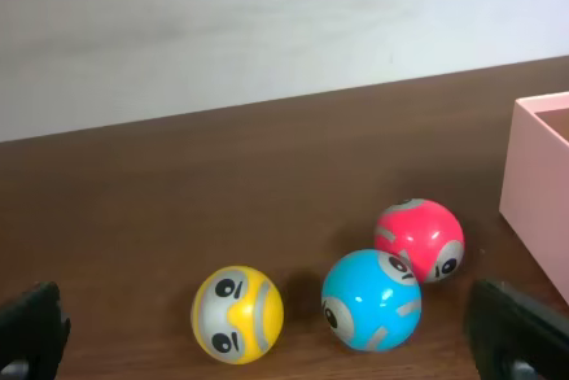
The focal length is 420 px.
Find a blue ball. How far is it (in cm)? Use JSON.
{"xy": [370, 300], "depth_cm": 23.3}
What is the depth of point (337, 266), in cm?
25.9
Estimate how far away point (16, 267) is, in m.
0.39
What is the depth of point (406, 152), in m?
0.45
